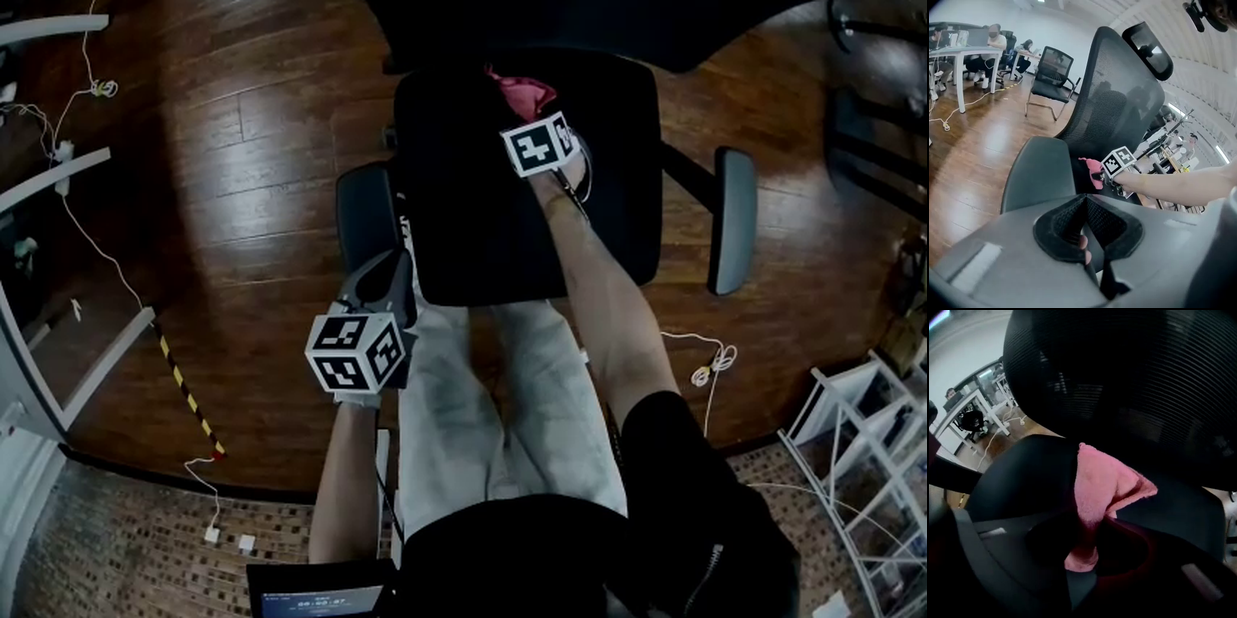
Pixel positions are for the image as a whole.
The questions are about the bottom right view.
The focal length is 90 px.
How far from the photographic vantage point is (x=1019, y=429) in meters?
1.086

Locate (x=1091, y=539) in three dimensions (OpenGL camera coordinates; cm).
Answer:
(0.8, -8.4, -8.4)

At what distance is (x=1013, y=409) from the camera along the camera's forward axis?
1503mm

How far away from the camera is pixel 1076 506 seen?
0.321ft

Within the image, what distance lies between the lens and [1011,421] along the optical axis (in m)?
1.265

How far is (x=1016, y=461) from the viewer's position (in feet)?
0.478

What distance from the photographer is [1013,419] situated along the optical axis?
4.175ft

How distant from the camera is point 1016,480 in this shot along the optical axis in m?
0.129

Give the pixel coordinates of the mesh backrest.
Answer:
[1137, 383]

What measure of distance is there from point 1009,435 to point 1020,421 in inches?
12.49

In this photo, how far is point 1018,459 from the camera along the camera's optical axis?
0.487 ft

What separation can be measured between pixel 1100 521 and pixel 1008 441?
55.32 inches

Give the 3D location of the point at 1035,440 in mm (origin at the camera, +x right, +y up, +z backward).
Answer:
(-97, 46, -171)
